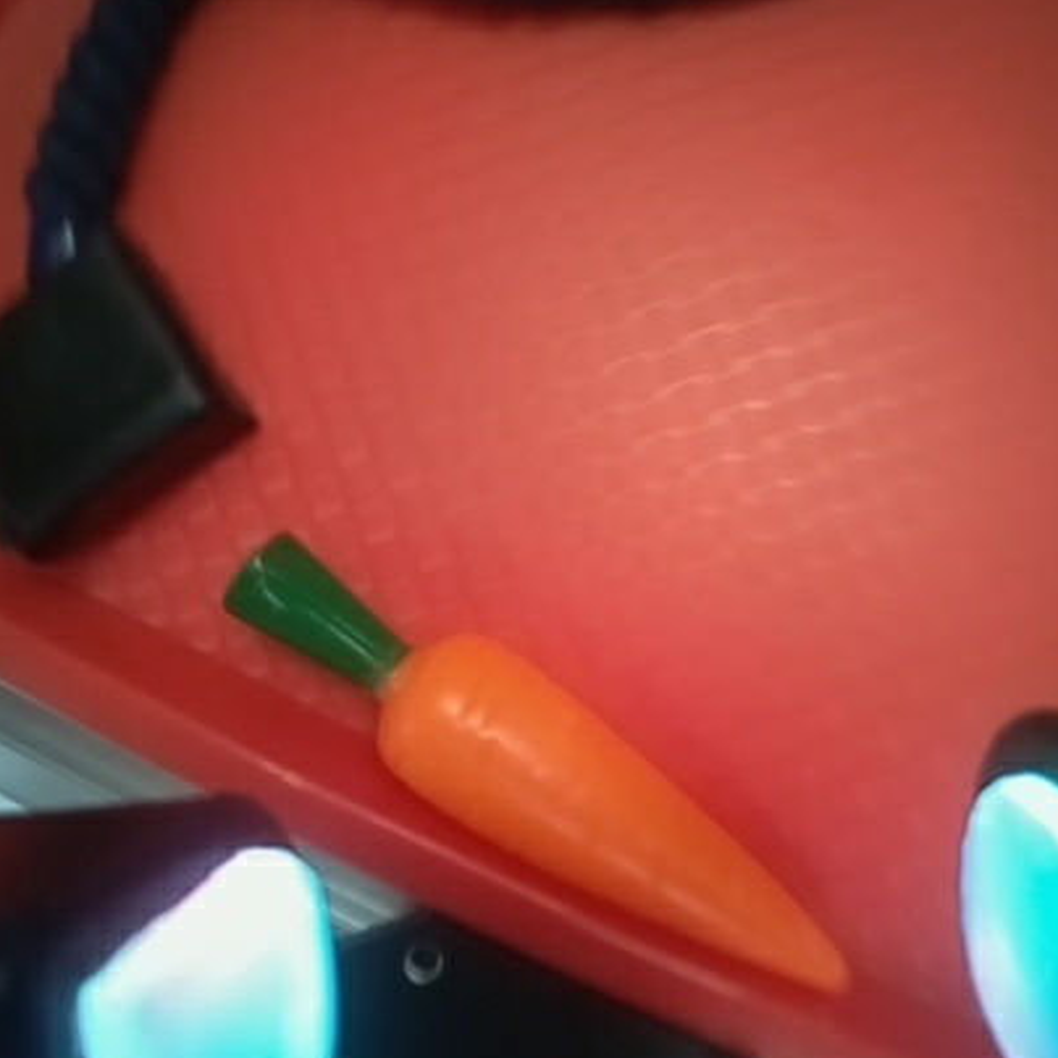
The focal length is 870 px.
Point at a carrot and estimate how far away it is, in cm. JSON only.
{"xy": [486, 739], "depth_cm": 13.9}
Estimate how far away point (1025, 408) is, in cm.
16.2
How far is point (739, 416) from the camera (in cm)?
16.0
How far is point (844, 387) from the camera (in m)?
0.161
